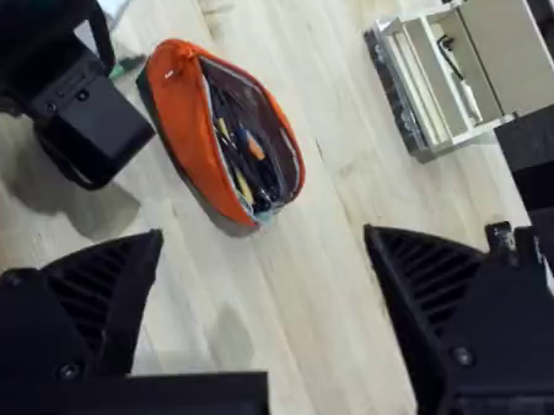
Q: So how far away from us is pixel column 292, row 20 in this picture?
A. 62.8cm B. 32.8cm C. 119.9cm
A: A
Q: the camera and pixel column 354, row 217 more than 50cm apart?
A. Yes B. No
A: A
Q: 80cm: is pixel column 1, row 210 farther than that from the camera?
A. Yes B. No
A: B
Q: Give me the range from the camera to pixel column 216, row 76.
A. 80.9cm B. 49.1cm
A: B
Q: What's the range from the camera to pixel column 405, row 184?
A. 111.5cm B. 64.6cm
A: B
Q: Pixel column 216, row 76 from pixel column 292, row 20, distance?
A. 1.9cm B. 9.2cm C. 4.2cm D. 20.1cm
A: D
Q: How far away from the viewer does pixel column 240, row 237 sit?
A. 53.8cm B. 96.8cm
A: A
